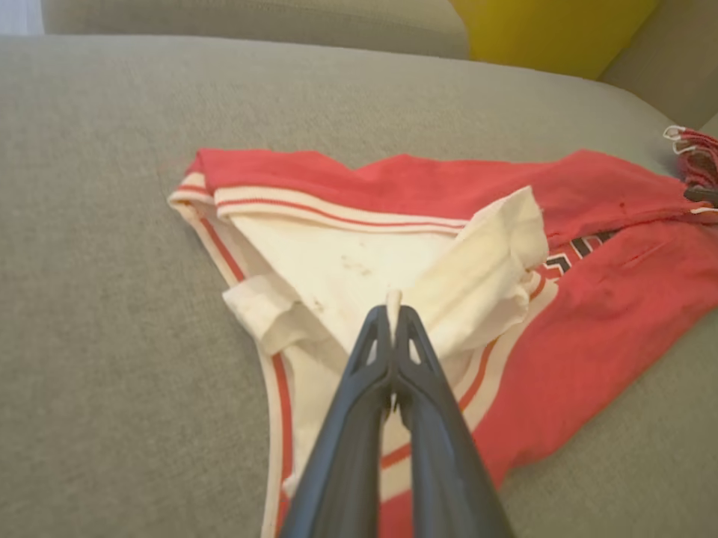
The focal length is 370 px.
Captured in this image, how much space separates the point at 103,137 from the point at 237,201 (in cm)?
9.3

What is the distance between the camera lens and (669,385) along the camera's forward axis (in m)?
0.207

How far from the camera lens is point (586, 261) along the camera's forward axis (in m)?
0.213

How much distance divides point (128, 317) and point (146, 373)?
24mm

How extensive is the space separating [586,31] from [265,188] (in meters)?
0.737

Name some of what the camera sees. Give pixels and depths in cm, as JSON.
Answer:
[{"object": "garment", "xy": [609, 299], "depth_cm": 19.7}, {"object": "yellow cushion", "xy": [548, 30], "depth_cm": 59.4}]

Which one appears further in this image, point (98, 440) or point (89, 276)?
point (89, 276)

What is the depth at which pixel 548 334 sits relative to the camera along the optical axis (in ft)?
0.574

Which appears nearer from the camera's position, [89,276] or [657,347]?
[89,276]

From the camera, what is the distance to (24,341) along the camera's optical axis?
0.129 meters

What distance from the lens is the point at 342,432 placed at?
6.4cm

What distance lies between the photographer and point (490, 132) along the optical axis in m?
0.299

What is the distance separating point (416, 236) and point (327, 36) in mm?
420

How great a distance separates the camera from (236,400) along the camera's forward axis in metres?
0.135

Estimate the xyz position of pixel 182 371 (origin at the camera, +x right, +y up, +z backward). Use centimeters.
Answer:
(-6.3, -3.7, -13.6)

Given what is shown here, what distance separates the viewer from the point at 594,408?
0.163 meters

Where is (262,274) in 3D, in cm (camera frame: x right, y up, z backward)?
(-3.8, -0.2, -14.9)
